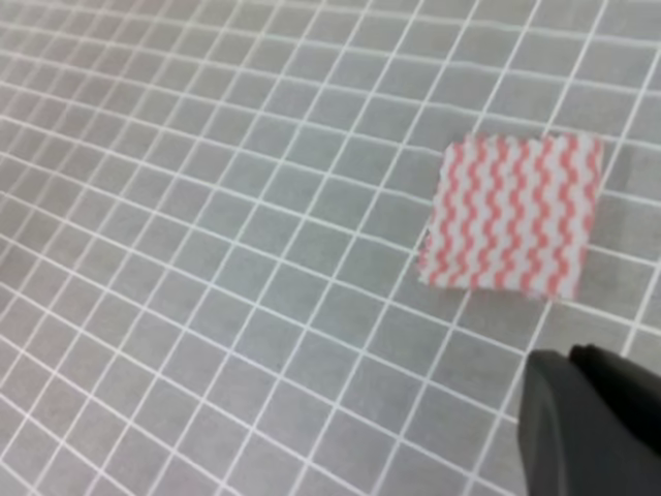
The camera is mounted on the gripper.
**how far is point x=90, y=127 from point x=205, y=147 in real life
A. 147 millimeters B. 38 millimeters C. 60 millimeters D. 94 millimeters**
A

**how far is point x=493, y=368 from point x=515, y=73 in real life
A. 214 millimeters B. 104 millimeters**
A

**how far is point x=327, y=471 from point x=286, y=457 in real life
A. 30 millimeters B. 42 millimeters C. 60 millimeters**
A

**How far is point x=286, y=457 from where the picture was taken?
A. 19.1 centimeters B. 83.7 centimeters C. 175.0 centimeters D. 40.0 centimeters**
D

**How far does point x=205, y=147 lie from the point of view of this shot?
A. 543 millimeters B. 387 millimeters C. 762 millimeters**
A

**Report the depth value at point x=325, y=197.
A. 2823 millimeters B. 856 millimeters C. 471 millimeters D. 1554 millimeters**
C

